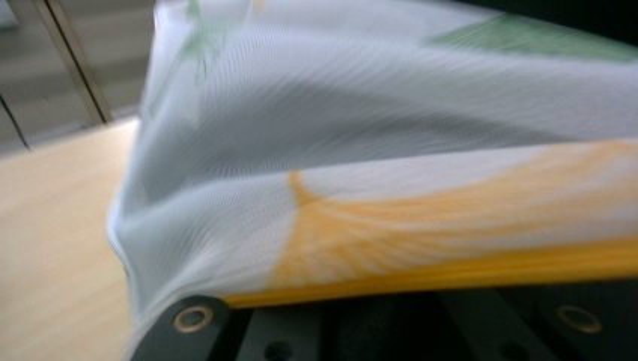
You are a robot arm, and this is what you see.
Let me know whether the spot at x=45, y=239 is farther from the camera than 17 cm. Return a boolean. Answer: true
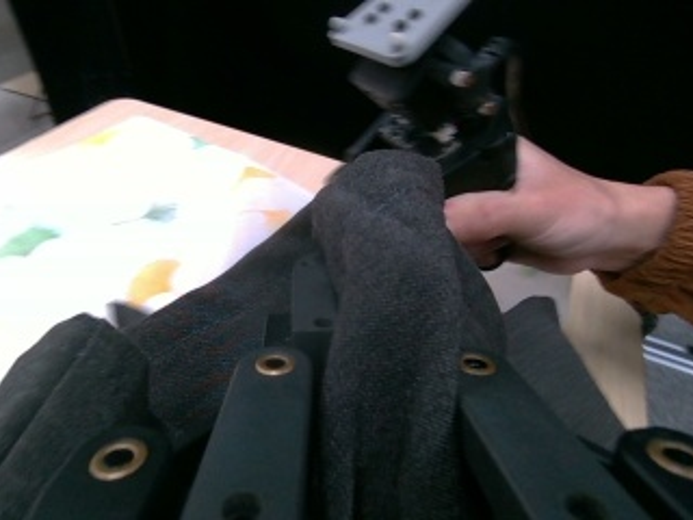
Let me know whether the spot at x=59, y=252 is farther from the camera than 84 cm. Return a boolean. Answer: false
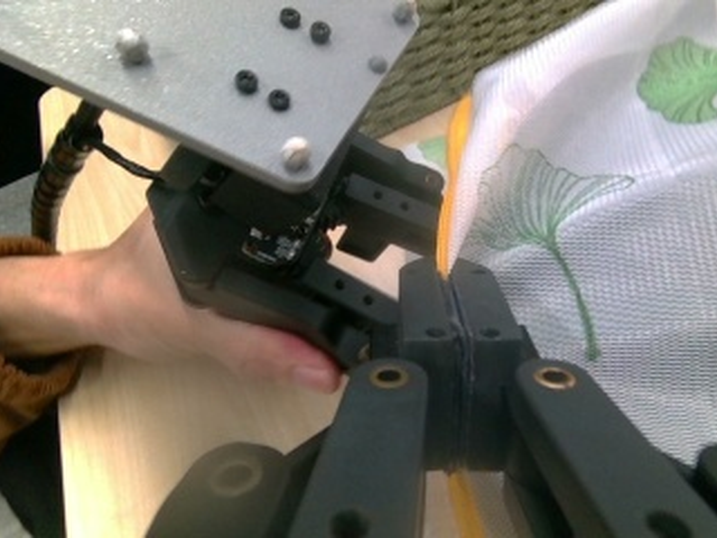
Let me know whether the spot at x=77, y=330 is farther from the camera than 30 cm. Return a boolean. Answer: false
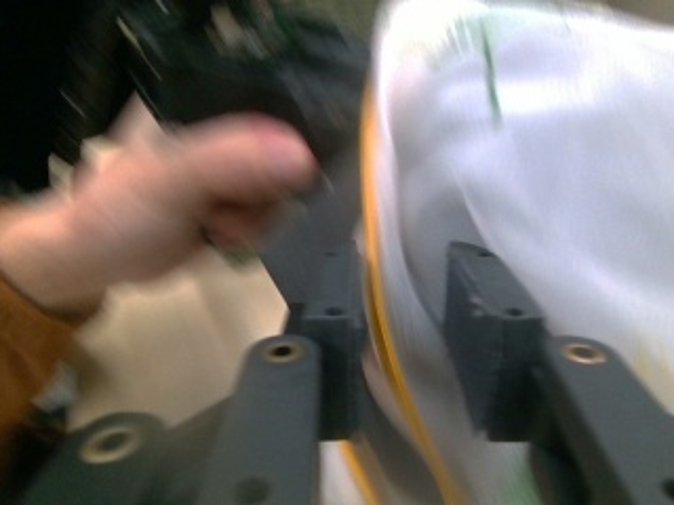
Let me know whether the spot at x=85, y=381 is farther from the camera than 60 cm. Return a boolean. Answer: false
